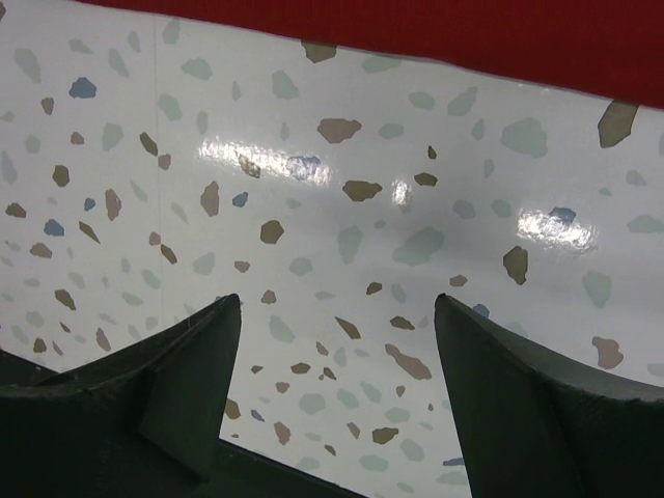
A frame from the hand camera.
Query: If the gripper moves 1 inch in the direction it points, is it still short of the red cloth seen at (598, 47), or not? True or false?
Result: True.
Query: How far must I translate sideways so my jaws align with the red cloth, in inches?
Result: 3.8 right
